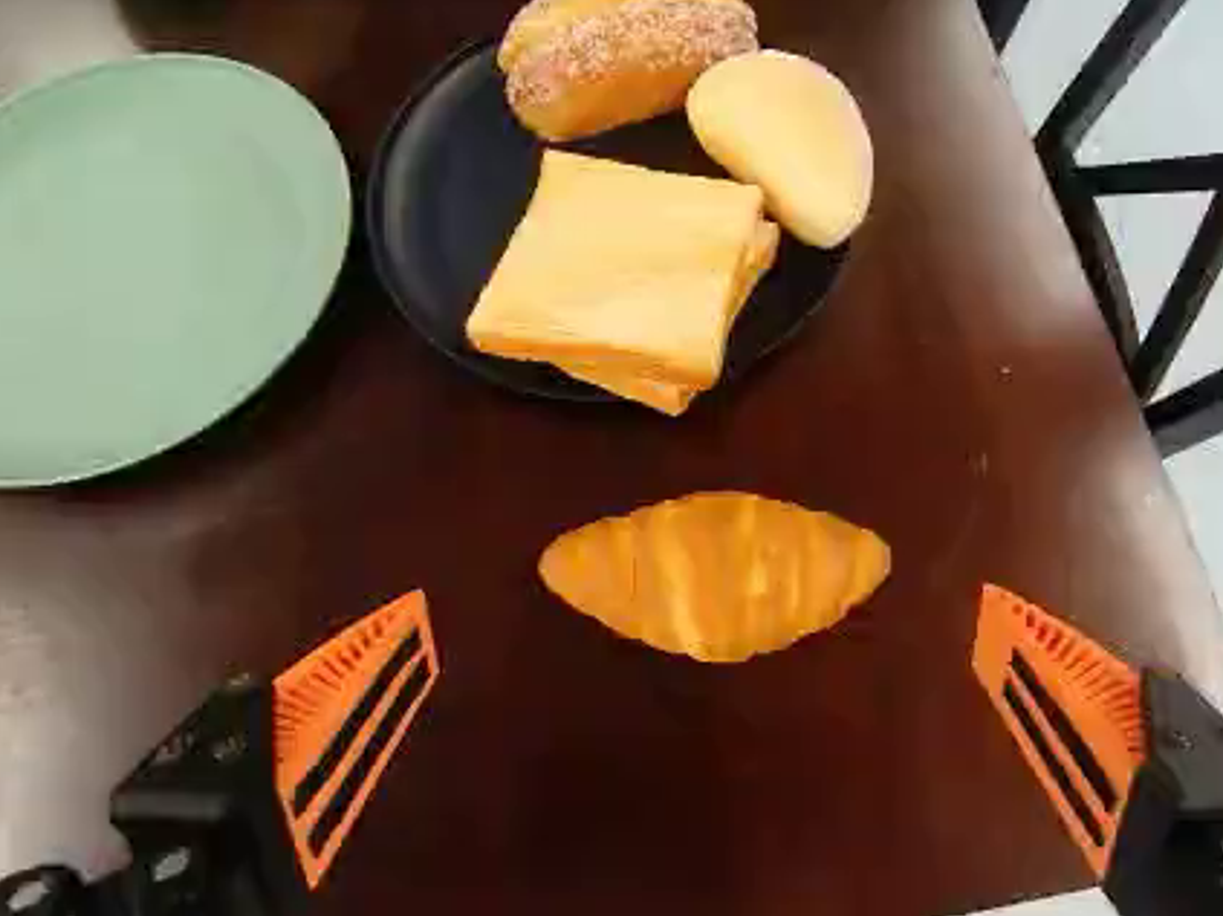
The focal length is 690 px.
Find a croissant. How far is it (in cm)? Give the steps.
Pixel: (718, 576)
Endpoints: (542, 577), (886, 577)
Size in pixels = 886 - 542 = 344 px
Actual size ~ 14.0 cm
Depth = focal length * actual size / size in pixels = 690 * 14.0 / 344 = 28.1 cm
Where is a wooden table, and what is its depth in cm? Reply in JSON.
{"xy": [634, 897], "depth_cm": 26.4}
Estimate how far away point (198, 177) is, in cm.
36.4
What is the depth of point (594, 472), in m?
0.322
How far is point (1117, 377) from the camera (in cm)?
34.0
